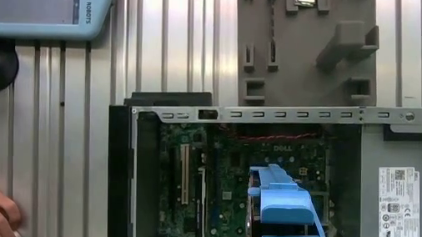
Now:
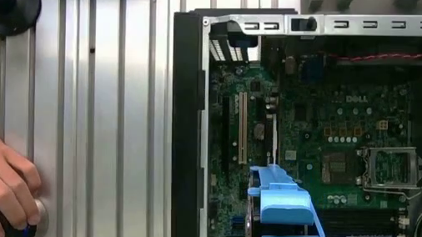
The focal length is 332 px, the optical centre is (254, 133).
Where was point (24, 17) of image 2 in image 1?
[4, 76]
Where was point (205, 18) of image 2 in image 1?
[133, 108]
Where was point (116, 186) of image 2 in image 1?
[82, 220]
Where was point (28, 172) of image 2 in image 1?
[10, 209]
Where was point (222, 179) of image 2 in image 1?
[169, 216]
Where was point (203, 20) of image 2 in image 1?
[131, 109]
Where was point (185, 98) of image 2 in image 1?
[117, 170]
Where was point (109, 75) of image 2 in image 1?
[77, 125]
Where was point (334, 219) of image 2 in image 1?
out of view
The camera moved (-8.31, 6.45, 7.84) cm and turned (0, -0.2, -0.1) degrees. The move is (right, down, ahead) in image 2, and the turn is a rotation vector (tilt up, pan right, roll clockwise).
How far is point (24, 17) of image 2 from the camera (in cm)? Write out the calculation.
Same point in image 1: (4, 76)
Lens distortion: too large to triangulate
Depth ≈ 42.8 cm
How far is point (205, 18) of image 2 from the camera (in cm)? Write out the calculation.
Same point in image 1: (133, 108)
Lens distortion: small
Corrected for the turn = (133, 108) rotated by (0, 0.2, 0.1) degrees = (134, 108)
Shift in y = 108 - 18 = 90 px
Pixels from centre = 108 - 133 = -25 px
Depth = (focal length * move down - pixels from centre * move ahead) / shift = (332 * 6.45 - (-25) * 7.84) / 90 = (2141.4 - (-196)) / 90 = 2337.4 / 90 = 26.0 cm
